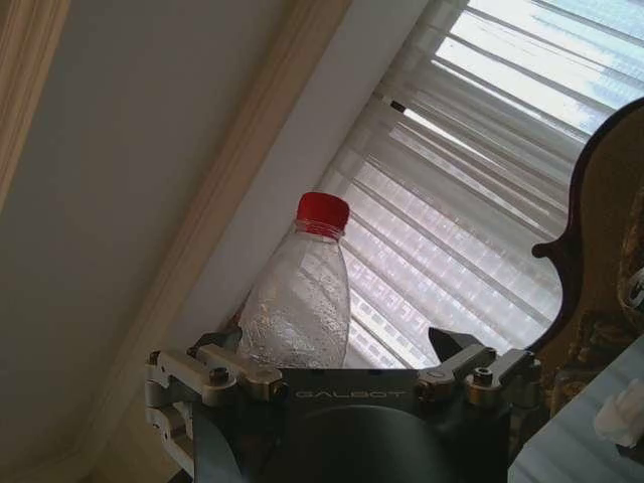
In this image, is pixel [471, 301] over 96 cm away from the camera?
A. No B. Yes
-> B. Yes
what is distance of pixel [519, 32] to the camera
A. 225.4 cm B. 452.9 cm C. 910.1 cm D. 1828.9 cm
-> A. 225.4 cm
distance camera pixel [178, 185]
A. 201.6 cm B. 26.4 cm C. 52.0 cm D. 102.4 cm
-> A. 201.6 cm
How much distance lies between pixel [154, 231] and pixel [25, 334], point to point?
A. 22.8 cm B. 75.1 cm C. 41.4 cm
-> B. 75.1 cm
